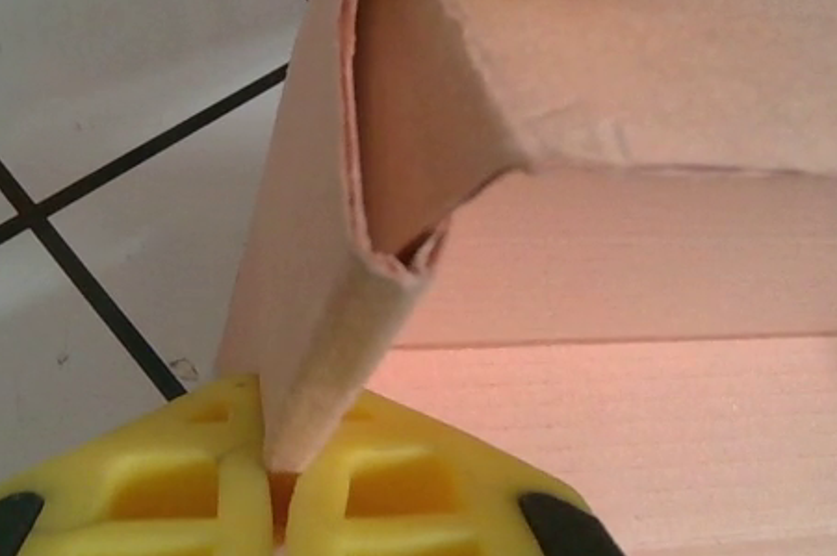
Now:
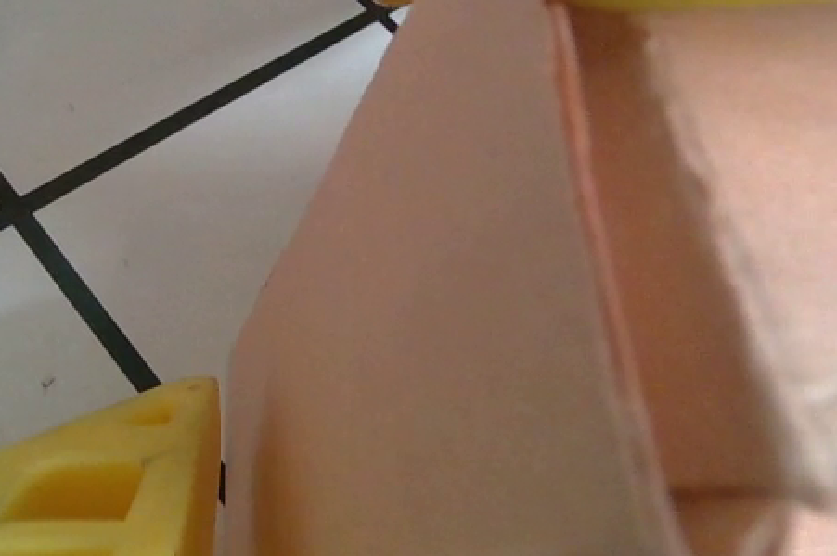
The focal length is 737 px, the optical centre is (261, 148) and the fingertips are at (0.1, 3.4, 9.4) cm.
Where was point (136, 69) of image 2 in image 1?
[139, 89]
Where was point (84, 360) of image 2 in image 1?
[94, 342]
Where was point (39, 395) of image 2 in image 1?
[55, 372]
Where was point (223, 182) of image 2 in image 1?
[217, 184]
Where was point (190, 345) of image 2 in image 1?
[189, 326]
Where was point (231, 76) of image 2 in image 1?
[224, 92]
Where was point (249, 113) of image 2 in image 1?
[238, 122]
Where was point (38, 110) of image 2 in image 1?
[51, 128]
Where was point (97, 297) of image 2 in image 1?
[105, 288]
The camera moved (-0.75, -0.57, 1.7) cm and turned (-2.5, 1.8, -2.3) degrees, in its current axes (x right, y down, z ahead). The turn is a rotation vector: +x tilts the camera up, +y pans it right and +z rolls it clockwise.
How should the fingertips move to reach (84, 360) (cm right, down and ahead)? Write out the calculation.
Match in image 1: (94, 342)
Lens distortion: small
Corrected for the turn = (94, 342) rotated by (2.5, -1.8, 2.3) degrees = (64, 302)
Shift in y = 302 - 360 = -58 px
Pixels from centre = 302 - 148 = 154 px
Depth = (focal length * move down - pixels from centre * move ahead) / shift = (737 * (-0.57) - 154 * 1.7) / (-58) = (-420.09 - 261.8) / (-58) = -681.89 / (-58) = 11.8 cm
Right of the camera = (x - centre x) * depth / focal length = (84 - 261) * 11.8 / 737 = -2.8 cm
Down from the camera = (y - centre y) * depth / focal length = (360 - 148) * 11.8 / 737 = 3.4 cm
From the fingertips = (right, down, depth) - fingertips = (-2.8, 3.4, 11.8) - (0.1, 3.4, 9.4) = (-2.9, 0.0, 2.4) cm
Between the fingers? no
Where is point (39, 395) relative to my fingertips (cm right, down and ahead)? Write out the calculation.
Match in image 1: (55, 372)
Lens distortion: small
Corrected for the turn = (55, 372) rotated by (2.5, -1.8, 2.3) degrees = (24, 330)
Shift in y = 330 - 395 = -65 px
Pixels from centre = 330 - 148 = 182 px
Depth = (focal length * move down - pixels from centre * move ahead) / shift = (737 * (-0.57) - 182 * 1.7) / (-65) = (-420.09 - 309.4) / (-65) = -729.49 / (-65) = 11.2 cm
Right of the camera = (x - centre x) * depth / focal length = (39 - 261) * 11.2 / 737 = -3.4 cm
Down from the camera = (y - centre y) * depth / focal length = (395 - 148) * 11.2 / 737 = 3.8 cm
From the fingertips = (right, down, depth) - fingertips = (-3.4, 3.8, 11.2) - (0.1, 3.4, 9.4) = (-3.5, 0.4, 1.8) cm
Between the fingers? maybe
